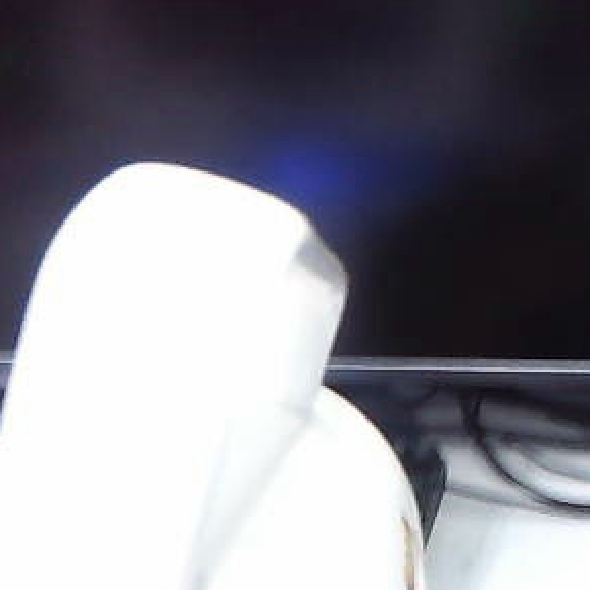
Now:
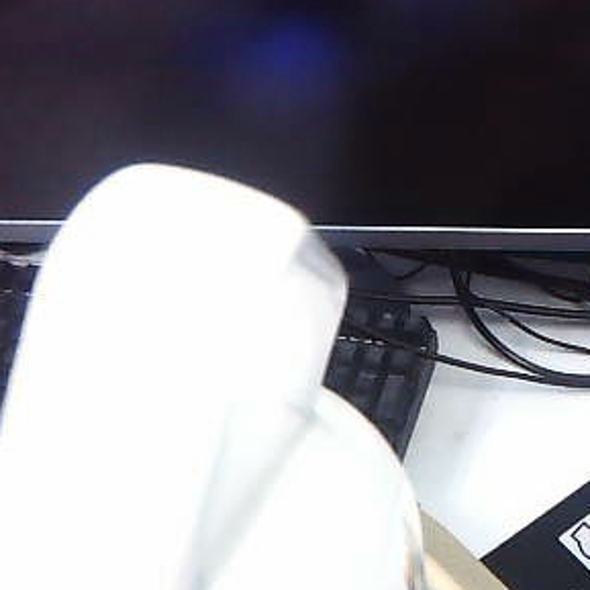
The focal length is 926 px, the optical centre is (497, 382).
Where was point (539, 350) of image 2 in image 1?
[546, 479]
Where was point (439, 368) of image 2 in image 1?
[448, 498]
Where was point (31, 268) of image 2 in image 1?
hidden
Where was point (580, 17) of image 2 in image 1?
[585, 174]
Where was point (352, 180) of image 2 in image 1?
[367, 320]
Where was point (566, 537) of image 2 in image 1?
out of view
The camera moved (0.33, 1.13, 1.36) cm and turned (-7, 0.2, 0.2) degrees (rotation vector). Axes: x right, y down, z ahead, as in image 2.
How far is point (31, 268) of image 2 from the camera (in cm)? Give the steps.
Match in image 1: hidden, so can't triangulate
Depth by eye ≈ 68.9 cm
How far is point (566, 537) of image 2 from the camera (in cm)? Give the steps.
Match in image 1: out of view, so can't triangulate
Depth by eye ≈ 58.7 cm
